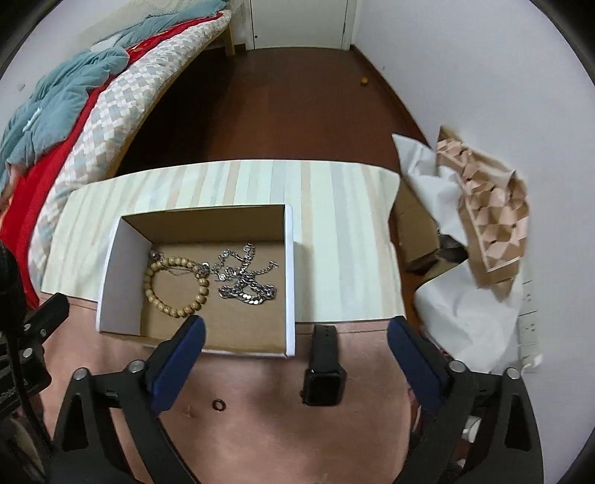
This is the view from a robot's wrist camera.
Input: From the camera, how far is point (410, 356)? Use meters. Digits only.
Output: 0.081
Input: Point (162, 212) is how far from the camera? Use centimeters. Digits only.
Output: 18.5
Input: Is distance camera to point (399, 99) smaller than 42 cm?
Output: Nope.
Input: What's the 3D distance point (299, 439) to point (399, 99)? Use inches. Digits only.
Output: 57.4
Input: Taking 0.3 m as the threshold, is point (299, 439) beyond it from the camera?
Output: Nope.
